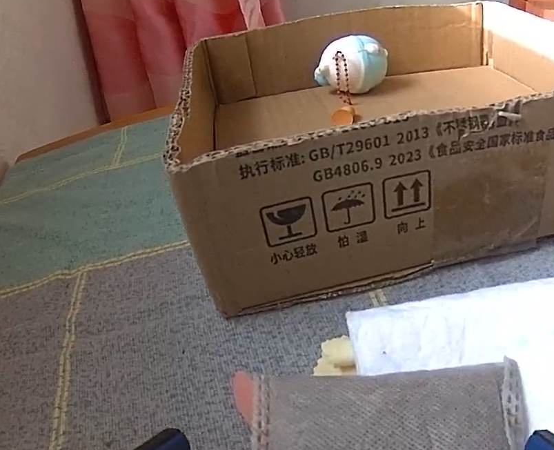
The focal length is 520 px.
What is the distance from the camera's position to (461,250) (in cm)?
21.9

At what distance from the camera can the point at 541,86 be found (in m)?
0.34

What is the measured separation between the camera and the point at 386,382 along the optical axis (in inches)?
5.93

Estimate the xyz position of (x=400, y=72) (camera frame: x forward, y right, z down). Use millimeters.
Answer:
(417, 100, -132)

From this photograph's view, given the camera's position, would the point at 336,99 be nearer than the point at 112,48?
Yes

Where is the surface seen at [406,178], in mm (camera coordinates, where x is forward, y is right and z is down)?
(194, 49, -19)

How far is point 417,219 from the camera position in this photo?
0.676ft

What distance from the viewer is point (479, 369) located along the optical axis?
14.9 cm

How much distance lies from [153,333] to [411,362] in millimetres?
117

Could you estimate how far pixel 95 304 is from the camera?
0.25 meters

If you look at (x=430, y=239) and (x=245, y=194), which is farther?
(x=430, y=239)

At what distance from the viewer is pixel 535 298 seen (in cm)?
16.7

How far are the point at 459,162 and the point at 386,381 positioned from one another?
94 millimetres

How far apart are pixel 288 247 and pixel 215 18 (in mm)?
690

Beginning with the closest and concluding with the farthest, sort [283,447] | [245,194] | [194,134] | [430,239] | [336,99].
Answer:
[283,447]
[245,194]
[430,239]
[194,134]
[336,99]

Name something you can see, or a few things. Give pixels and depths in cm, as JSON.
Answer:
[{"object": "folded white cloth", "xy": [502, 333], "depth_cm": 16.1}, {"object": "small pale-blue plush toy", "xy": [354, 63], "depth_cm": 35.9}]

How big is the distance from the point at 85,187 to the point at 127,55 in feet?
1.61

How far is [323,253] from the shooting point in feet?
0.69
